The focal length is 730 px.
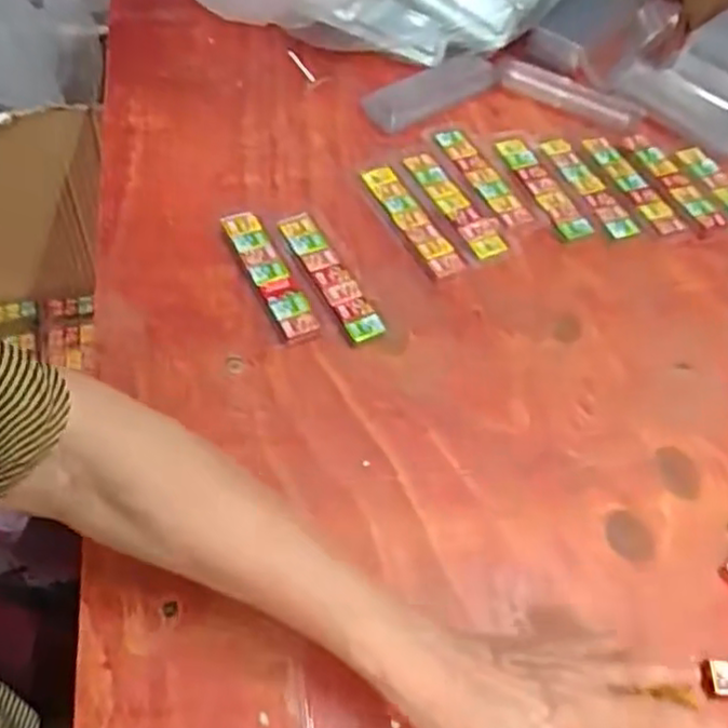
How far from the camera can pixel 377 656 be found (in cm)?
33.6

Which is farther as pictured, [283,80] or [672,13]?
[672,13]

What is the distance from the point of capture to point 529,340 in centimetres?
51.9

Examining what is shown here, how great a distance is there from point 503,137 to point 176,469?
442 millimetres

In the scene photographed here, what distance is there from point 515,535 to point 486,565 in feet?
0.090

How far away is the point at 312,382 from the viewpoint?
47.6 cm

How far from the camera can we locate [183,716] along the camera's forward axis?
36.2 centimetres

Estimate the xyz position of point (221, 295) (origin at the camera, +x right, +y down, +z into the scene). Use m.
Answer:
(-0.100, -0.048, 0.515)

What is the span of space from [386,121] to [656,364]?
0.310 metres

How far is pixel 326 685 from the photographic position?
375mm

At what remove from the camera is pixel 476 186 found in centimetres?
59.3

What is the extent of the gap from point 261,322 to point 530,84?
1.213 feet

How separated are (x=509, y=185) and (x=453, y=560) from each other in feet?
1.027

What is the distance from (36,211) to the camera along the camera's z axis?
742 millimetres

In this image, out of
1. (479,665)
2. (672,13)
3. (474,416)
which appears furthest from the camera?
(672,13)

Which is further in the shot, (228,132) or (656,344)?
(228,132)

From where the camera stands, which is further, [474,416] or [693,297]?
[693,297]

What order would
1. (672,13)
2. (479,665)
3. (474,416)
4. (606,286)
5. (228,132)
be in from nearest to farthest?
(479,665)
(474,416)
(606,286)
(228,132)
(672,13)

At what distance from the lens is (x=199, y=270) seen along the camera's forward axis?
527 mm

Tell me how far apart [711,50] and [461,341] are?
0.439m

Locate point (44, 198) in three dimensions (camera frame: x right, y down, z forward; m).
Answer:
(-0.323, -0.168, 0.740)

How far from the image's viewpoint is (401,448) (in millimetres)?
459

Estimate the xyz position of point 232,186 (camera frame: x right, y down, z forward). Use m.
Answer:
(-0.105, -0.142, 0.587)
